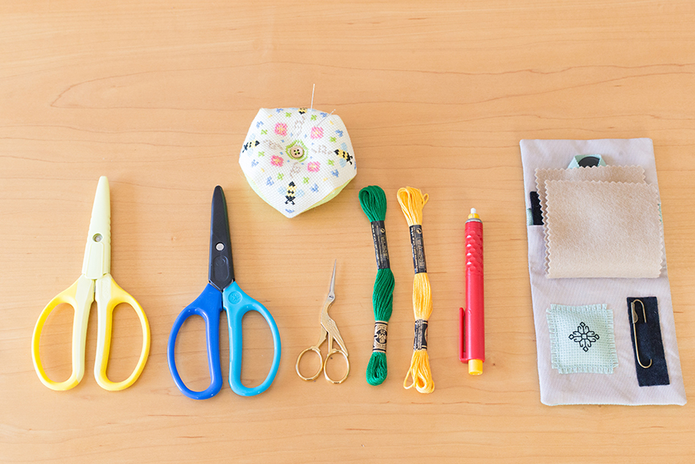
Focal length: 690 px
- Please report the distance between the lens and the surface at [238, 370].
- 48.8 centimeters.
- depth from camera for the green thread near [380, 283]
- 51.1 centimeters.
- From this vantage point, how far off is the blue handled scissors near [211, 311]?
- 49.6 centimeters.
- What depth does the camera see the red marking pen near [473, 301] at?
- 50.9 centimeters.
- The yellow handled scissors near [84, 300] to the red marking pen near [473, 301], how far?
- 28.2 centimeters.
